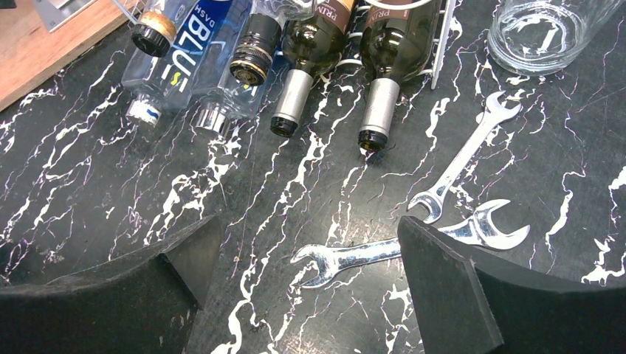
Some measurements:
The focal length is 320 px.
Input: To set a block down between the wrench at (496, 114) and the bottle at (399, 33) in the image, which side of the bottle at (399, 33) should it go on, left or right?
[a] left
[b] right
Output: [b]
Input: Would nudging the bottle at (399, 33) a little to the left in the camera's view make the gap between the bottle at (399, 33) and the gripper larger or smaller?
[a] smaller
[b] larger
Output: [a]
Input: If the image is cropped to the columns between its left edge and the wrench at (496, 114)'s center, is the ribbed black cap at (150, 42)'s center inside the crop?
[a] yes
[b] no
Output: [a]
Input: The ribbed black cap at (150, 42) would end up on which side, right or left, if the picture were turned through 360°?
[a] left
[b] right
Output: [a]
